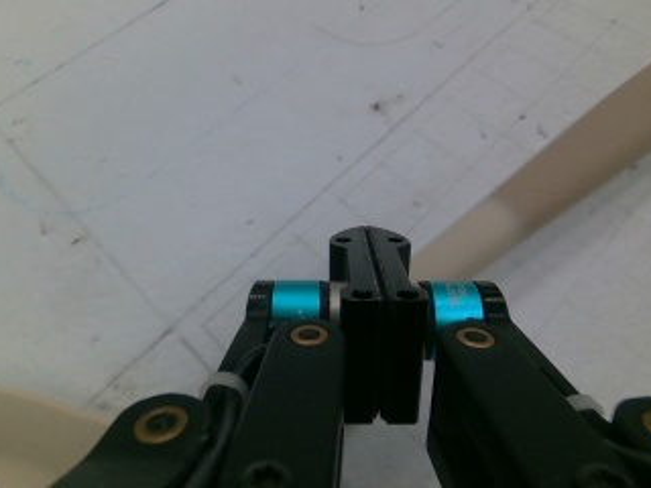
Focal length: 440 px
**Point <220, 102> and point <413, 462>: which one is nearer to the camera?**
point <413, 462>

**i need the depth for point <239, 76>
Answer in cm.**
17.2 centimeters

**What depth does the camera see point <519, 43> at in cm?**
17.4 centimeters

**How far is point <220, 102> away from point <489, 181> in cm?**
10.1 centimeters

